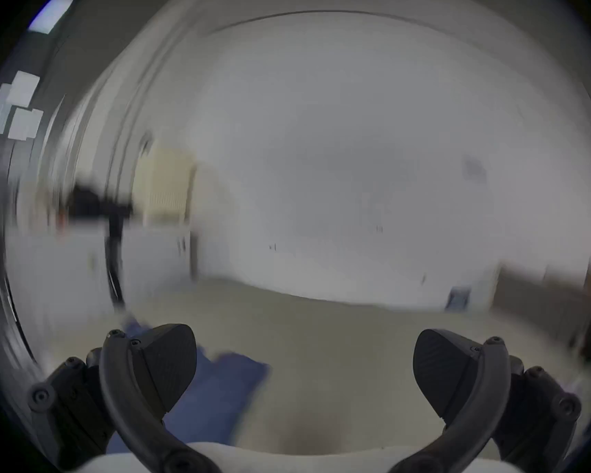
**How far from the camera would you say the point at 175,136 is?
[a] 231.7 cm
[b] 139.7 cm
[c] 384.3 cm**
b

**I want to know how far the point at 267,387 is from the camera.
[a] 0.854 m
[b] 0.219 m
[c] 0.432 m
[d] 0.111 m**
c

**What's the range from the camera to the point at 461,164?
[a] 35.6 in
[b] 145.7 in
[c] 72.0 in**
a

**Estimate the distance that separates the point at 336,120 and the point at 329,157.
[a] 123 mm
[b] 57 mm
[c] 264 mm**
c

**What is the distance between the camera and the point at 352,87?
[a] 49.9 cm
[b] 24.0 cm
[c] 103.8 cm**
c

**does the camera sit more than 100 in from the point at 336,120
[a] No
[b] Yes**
a

